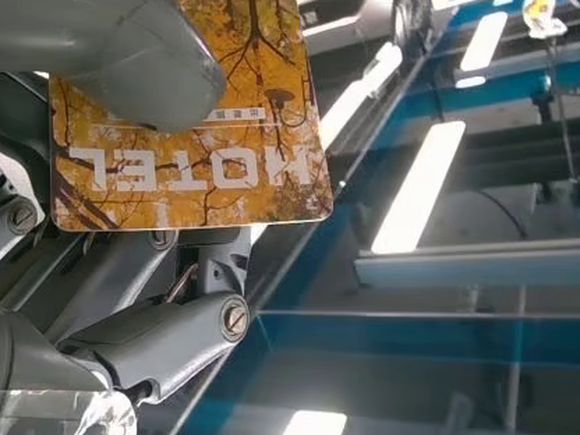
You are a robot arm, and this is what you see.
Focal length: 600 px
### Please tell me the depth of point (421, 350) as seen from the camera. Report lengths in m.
roughly 2.370 metres

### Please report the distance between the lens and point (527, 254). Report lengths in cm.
roughly 238.3 centimetres

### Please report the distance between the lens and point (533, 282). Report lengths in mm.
roughly 2417 millimetres

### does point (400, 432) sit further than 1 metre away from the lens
yes

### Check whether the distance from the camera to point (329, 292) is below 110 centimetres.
no

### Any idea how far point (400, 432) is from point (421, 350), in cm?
roughly 35.2 centimetres

